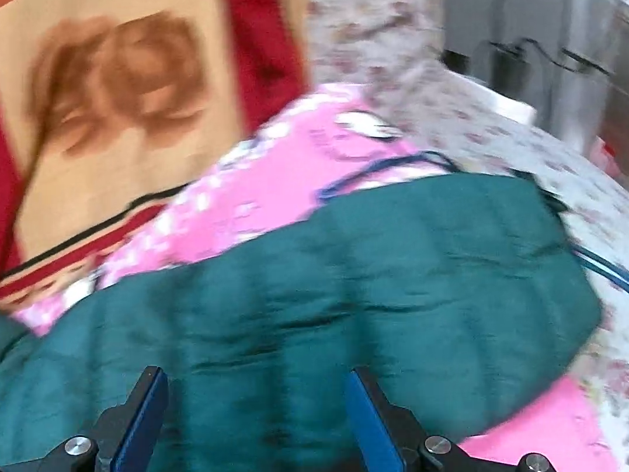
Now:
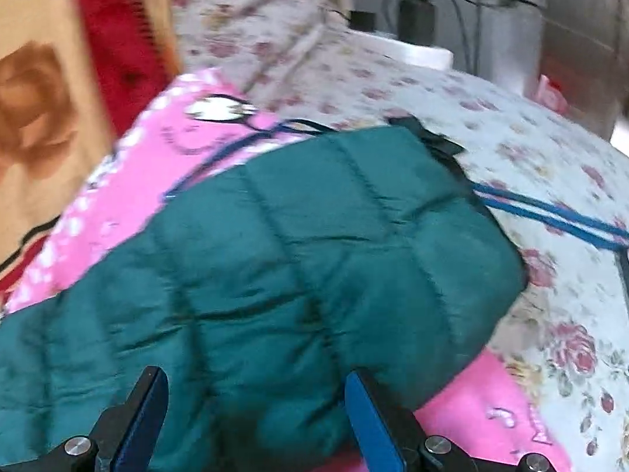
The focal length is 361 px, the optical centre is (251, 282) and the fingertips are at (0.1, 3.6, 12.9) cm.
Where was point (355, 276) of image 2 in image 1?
[496, 293]
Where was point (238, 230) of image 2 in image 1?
[409, 238]
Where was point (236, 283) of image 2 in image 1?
[407, 282]
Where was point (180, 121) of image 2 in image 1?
[331, 127]
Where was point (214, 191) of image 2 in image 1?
[385, 200]
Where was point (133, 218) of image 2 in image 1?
[277, 206]
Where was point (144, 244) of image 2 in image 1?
[313, 233]
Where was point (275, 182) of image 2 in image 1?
[438, 205]
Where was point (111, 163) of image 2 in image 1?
[250, 149]
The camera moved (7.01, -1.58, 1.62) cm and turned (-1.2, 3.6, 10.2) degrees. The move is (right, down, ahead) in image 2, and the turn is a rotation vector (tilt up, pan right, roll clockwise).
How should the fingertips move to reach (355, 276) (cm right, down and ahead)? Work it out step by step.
Match in image 1: (496, 293)
Lens distortion: too large to triangulate
Estimated depth ≈ 14.0 cm
Right of the camera ≈ 4.2 cm
Down from the camera ≈ -0.2 cm
From the fingertips = (right, down, depth) - fingertips = (4.2, -0.2, 14.0) - (0.1, 3.6, 12.9) = (4.1, -3.8, 1.1) cm
Between the fingers? no
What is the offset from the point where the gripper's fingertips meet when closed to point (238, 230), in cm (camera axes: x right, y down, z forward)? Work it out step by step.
Match in image 1: (409, 238)
Lens distortion: too large to triangulate
Estimated depth ≈ 16.1 cm
Right of the camera = (x - centre x) × depth / focal length = (238 - 251) × 16.1 / 361 = -0.6 cm
Down from the camera = (y - centre y) × depth / focal length = (230 - 282) × 16.1 / 361 = -2.3 cm
From the fingertips = (right, down, depth) - fingertips = (-0.6, -2.3, 16.1) - (0.1, 3.6, 12.9) = (-0.7, -5.9, 3.2) cm
Between the fingers? no
